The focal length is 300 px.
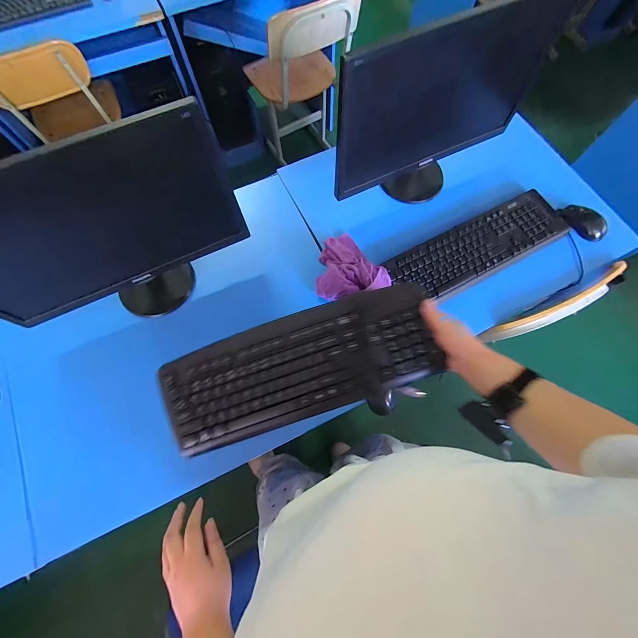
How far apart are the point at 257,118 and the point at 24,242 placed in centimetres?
140.9

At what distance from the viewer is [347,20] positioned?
3.701 feet

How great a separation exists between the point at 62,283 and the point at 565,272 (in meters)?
1.128

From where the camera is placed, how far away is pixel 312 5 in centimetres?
103.3

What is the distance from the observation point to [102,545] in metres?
1.456

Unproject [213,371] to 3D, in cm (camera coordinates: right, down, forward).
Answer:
(-16.6, 8.2, 47.5)

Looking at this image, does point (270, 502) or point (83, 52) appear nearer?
point (270, 502)

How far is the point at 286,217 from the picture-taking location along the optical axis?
0.742 meters

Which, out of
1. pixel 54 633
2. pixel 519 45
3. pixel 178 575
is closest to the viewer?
pixel 178 575

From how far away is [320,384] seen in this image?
47.4cm

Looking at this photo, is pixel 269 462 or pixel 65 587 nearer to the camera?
pixel 269 462

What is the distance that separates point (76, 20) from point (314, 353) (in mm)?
1473

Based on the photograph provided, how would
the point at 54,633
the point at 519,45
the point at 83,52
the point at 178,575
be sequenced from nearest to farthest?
1. the point at 178,575
2. the point at 519,45
3. the point at 83,52
4. the point at 54,633

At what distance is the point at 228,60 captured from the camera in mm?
1352

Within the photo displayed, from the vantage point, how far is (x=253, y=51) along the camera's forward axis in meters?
1.424

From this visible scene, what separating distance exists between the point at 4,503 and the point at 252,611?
0.612 meters

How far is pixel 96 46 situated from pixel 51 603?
2.240 meters

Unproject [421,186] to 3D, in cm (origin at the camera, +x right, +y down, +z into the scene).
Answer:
(26.0, -33.6, 77.2)

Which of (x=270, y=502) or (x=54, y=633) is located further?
(x=54, y=633)

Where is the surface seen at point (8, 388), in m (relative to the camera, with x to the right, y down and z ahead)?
(-0.610, 0.137, 0.596)

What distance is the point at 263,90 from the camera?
55.43 inches

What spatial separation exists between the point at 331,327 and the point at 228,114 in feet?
4.913

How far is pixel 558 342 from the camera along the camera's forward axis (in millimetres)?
1729
